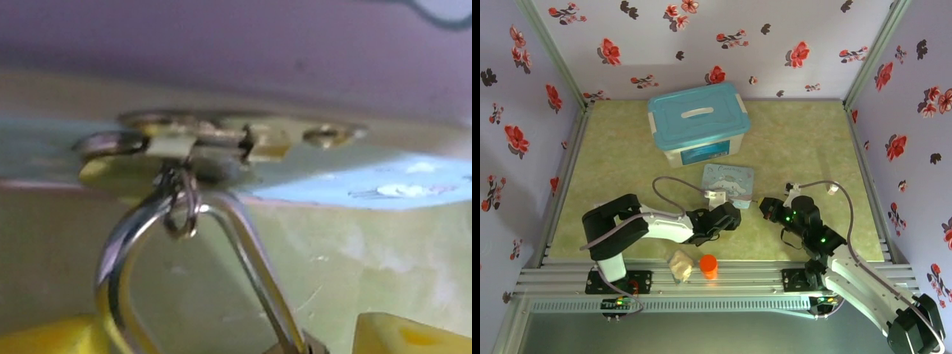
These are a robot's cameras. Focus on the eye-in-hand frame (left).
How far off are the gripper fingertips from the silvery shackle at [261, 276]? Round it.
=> 2cm
